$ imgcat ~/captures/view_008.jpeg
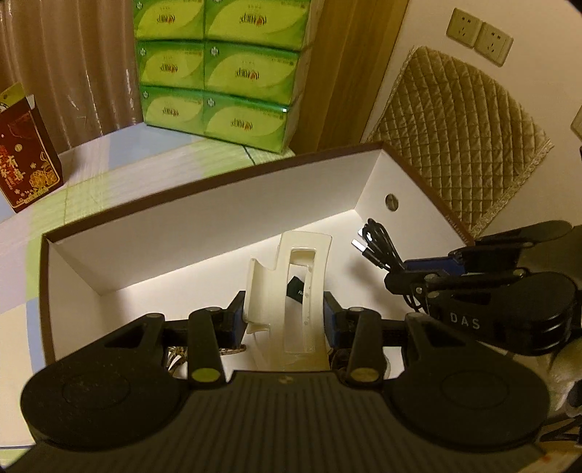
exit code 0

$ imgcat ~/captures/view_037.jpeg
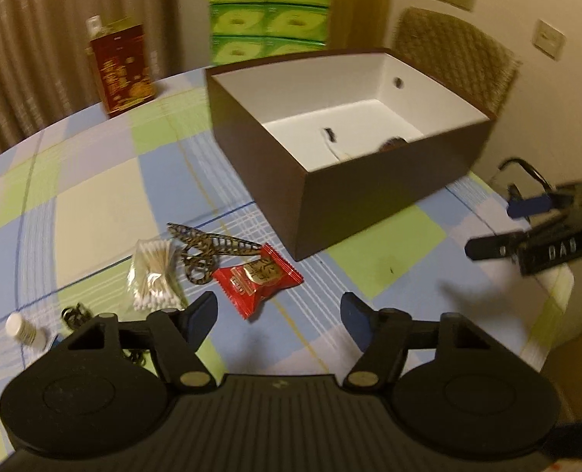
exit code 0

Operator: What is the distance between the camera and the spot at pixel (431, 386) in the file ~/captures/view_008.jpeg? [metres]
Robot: 0.051m.
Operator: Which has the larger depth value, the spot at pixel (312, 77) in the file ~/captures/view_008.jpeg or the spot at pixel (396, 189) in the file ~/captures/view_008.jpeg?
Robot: The spot at pixel (312, 77) in the file ~/captures/view_008.jpeg.
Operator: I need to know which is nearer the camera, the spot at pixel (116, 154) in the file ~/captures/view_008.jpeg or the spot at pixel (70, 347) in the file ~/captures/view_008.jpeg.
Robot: The spot at pixel (70, 347) in the file ~/captures/view_008.jpeg.
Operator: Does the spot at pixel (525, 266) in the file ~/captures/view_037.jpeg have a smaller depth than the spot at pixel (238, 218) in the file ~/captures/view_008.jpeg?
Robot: Yes.
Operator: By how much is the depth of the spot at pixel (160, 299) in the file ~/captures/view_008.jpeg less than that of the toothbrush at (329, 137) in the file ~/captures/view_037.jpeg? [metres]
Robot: 0.156m.
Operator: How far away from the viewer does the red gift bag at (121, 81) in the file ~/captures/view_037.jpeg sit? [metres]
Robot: 0.400m.
